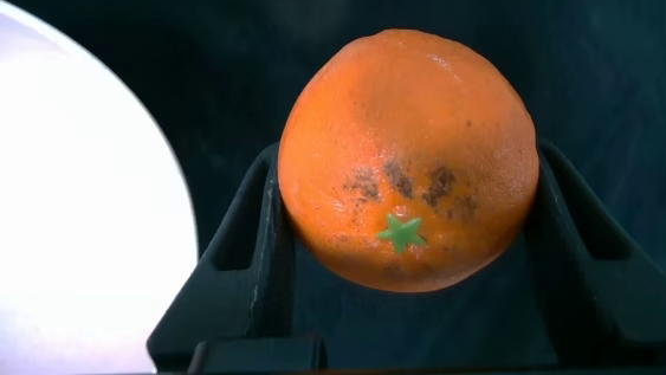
Would a 10 centimeters slot accommodate the orange widthwise?
Answer: yes
